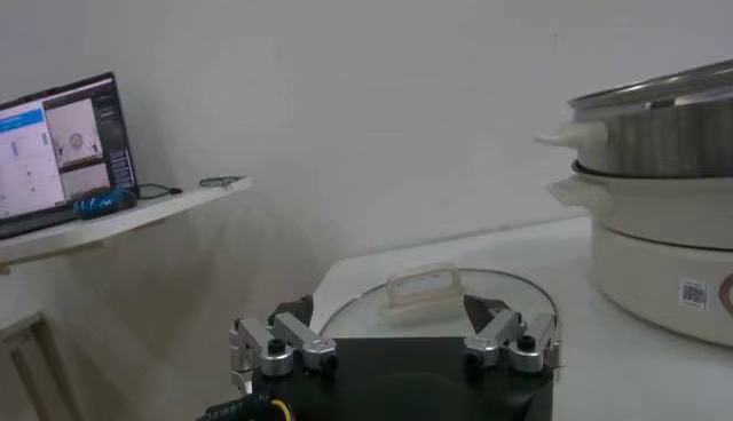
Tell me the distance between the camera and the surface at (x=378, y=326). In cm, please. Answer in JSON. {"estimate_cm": 47.3}
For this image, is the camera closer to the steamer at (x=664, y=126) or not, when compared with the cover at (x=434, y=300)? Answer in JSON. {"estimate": true}
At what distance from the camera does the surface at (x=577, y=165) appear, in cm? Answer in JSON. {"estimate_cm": 40.8}
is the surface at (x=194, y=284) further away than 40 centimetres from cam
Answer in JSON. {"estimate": true}
